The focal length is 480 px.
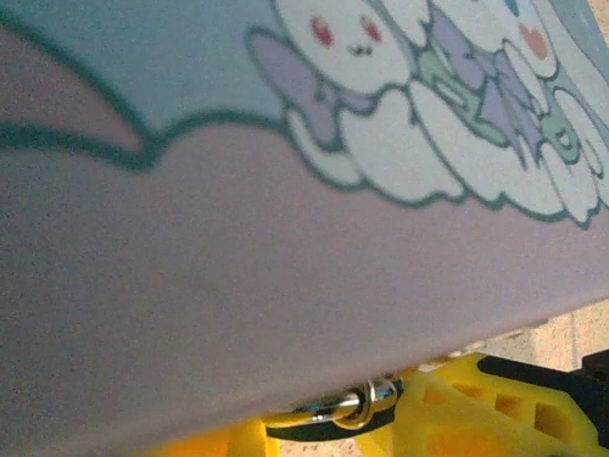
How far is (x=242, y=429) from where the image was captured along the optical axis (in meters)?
0.07

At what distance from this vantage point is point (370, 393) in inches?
3.12

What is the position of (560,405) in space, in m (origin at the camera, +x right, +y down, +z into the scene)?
(0.073, 0.050, 0.132)

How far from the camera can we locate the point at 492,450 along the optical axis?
6.3 centimetres

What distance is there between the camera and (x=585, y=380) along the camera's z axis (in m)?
0.14

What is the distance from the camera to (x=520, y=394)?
0.13m

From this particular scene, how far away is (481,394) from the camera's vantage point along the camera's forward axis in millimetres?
137

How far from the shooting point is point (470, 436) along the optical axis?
0.220 feet

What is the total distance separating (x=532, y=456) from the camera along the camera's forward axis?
2.38 inches

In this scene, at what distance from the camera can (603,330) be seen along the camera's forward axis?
0.47 m
